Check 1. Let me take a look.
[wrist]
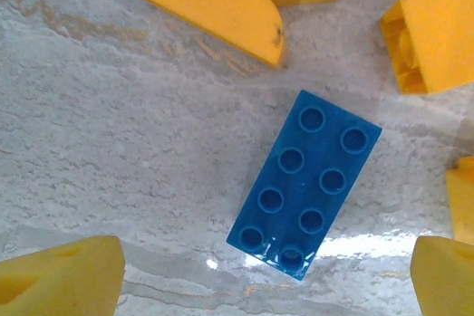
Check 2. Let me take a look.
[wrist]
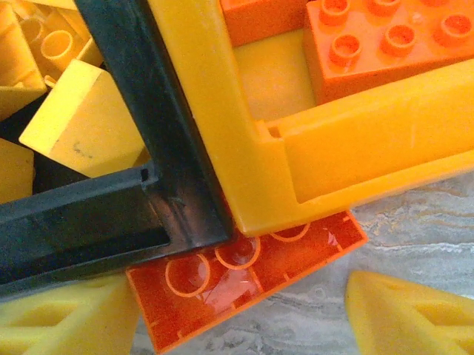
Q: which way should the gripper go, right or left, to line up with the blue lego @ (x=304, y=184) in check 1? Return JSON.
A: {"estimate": "right"}
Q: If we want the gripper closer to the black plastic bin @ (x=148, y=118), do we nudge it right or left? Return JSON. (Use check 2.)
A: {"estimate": "left"}
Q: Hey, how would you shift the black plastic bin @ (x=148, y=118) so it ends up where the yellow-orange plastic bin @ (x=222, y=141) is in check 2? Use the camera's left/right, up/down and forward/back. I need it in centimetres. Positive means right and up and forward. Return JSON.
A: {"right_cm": 1.4, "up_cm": -0.4, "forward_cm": 0.3}
